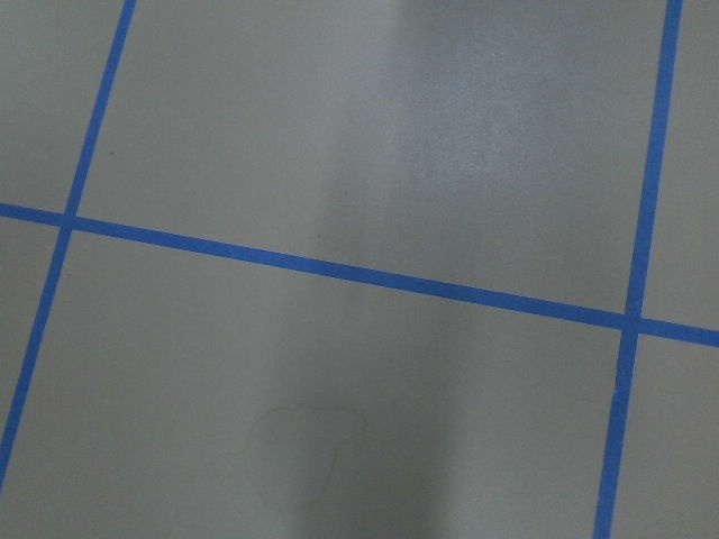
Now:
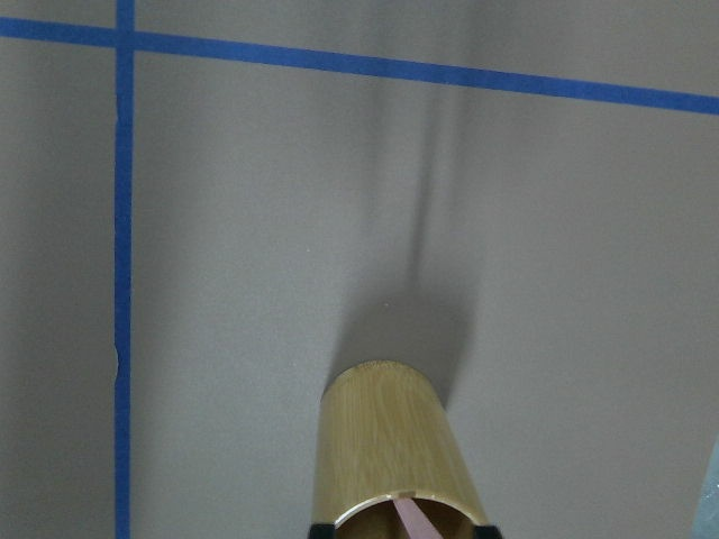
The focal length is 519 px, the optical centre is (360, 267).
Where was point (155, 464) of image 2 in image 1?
out of view
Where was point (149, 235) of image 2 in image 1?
[633, 506]
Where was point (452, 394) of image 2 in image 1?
out of view
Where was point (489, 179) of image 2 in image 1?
out of view
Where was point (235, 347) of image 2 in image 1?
out of view
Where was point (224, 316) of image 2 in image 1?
out of view
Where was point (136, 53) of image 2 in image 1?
[640, 336]
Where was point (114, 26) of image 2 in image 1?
[622, 312]
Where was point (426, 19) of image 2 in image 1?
out of view
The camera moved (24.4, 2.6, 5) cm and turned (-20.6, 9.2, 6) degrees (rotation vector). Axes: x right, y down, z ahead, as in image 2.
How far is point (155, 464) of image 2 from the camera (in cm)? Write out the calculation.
Same point in image 1: out of view, so can't triangulate
Estimated depth ~ 34.4 cm
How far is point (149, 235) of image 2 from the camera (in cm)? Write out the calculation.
Same point in image 1: (633, 506)
Lens distortion: small
With the camera's turn undone = (633, 506) rotated by (20.6, -9.2, -6) degrees = (528, 275)
Parallax in x = 528 - 149 = 379 px
Pixels from centre = 528 - 360 = 168 px
Depth = (focal length * move right - pixels from centre * move ahead) / parallax = (519 * 24.4 - 168 * 5) / 379 = (12663.6 - 840) / 379 = 11823.6 / 379 = 31.2 cm
